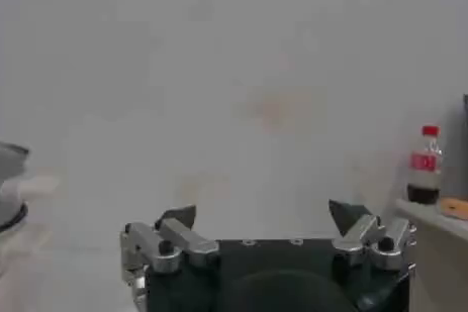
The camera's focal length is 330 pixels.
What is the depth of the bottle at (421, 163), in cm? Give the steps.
Actual size ≈ 6.2 cm
Edges: (411, 162), (441, 166)
Size in pixels = sqrt((441 - 411)^2 + (166 - 162)^2) = 30 px
Depth = focal length * actual size / size in pixels = 330 * 6.2 / 30 = 68.2 cm
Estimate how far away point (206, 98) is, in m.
0.696
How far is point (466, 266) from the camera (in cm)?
68.1
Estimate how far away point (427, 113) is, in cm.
79.6
